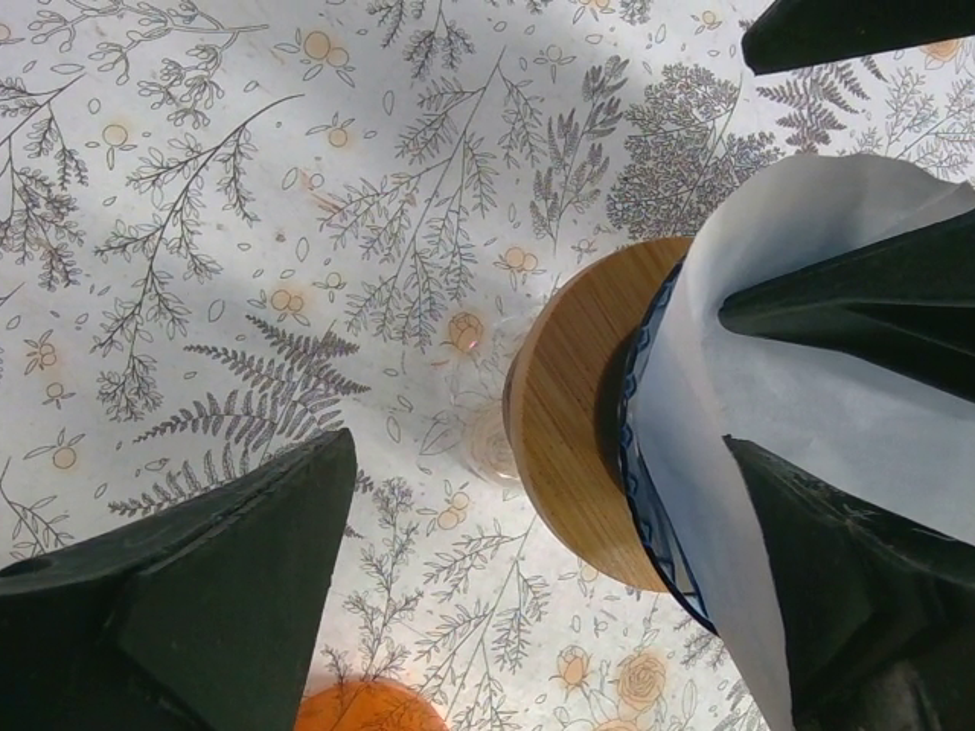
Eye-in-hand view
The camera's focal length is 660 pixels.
> By how much, and which way, is the wooden collar seen at column 581, row 440 off to the side of the gripper? Answer in a sentence.
With respect to the gripper tips, the lateral displacement of the wooden collar seen at column 581, row 440 is 1.2cm right.
> In the direction the fingers point, how far is the white coffee filter seen at column 837, row 411 ahead of the jaws? Answer in a sentence.
The fingertips would draw level with the white coffee filter seen at column 837, row 411 after a forward move of 1.0cm.
> Compared with the jaws, is the white coffee filter seen at column 837, row 411 on the left or the right? Answer in a sentence.
To bring the tool in line with the white coffee filter seen at column 837, row 411, nudge it right.
> tcp to the wooden collar seen at column 581, row 440 along the approach axis, how far
Answer in a sentence.
The approach-axis offset between the TCP and the wooden collar seen at column 581, row 440 is 1.7cm.
